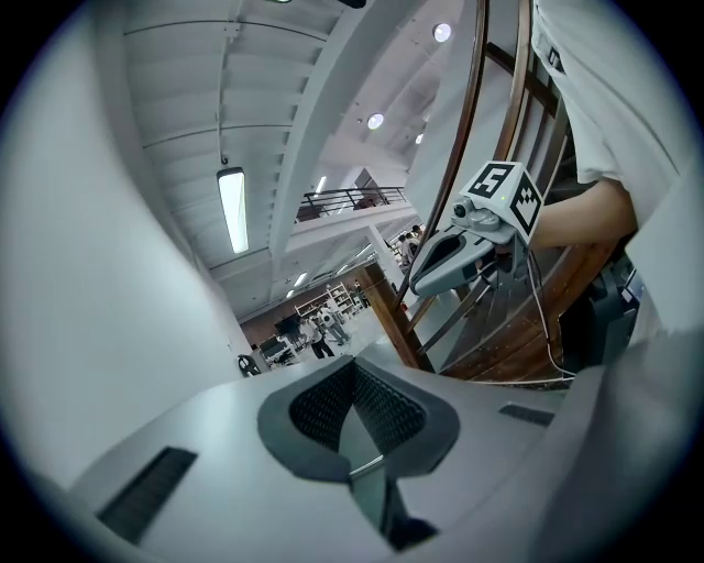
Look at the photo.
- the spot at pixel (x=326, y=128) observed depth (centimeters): 101.0
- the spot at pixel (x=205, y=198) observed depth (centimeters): 113.9
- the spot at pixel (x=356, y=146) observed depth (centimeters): 483.5
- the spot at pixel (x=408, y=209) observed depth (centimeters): 505.9
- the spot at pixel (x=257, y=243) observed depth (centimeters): 249.2
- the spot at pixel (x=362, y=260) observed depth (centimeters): 586.7
